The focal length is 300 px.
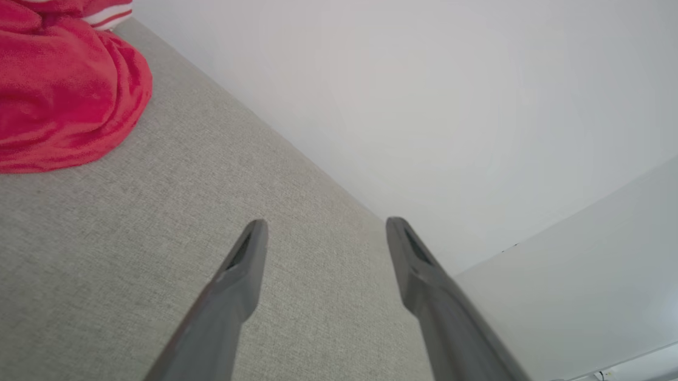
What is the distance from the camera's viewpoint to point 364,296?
307 millimetres

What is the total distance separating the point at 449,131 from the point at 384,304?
39.8 centimetres

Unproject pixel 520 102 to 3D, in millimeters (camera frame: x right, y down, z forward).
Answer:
(341, -167, 563)

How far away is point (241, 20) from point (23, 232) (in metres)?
0.431

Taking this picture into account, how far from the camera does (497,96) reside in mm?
555

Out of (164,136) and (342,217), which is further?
(342,217)

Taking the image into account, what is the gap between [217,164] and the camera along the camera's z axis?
10.92 inches

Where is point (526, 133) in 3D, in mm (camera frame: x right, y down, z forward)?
(375, -115, 601)

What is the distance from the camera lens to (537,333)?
106.8cm

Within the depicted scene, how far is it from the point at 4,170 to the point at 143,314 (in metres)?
0.114

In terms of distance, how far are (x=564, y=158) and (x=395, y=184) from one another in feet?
1.193

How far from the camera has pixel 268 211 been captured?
285mm

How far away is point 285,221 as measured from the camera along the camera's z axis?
0.956ft

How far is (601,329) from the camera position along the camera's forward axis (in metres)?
1.031

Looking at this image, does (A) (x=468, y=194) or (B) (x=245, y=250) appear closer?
(B) (x=245, y=250)

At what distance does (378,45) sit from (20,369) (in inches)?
21.13

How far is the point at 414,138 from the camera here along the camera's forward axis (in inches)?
23.51

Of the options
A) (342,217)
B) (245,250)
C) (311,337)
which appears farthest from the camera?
(342,217)

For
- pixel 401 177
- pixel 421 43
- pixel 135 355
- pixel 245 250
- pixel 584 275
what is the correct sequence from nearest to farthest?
pixel 245 250 < pixel 135 355 < pixel 421 43 < pixel 401 177 < pixel 584 275

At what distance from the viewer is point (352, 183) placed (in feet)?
2.141

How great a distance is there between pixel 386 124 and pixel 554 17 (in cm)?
32.2

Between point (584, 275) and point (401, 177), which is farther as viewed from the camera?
point (584, 275)

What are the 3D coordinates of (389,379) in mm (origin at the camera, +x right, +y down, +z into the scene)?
(44, 167, 266)
